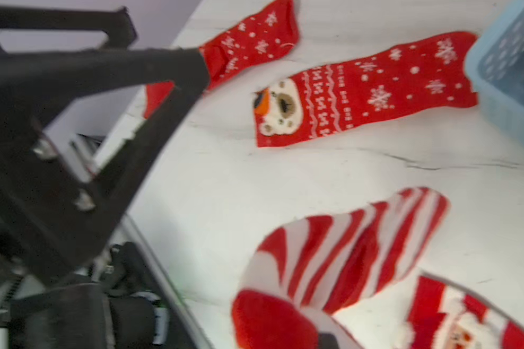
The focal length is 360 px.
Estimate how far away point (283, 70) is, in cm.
43.0
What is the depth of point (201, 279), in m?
0.404
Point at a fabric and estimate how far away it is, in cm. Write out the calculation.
Pixel: (332, 98)
Endpoints: (360, 59), (373, 122)
Size in pixels = √((373 − 360)² + (122 − 59)²) = 64 px
Real size ≈ 6.5 cm
Depth = focal length × real size / size in pixels = 360 × 6.5 / 64 = 36.6 cm
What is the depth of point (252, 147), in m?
0.420
